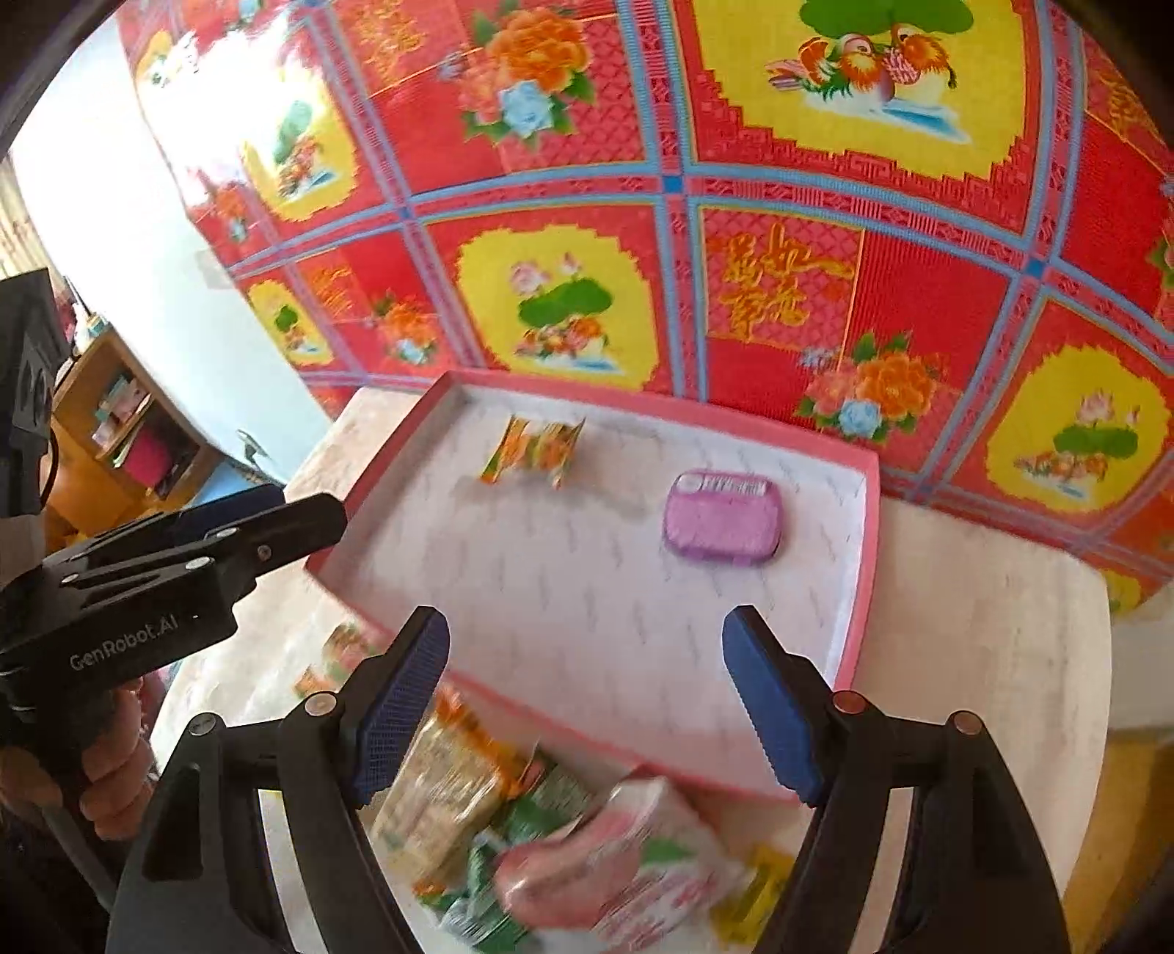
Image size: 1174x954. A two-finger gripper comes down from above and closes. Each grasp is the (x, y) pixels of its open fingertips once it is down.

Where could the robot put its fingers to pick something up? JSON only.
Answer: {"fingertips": [[658, 493], [790, 561]]}

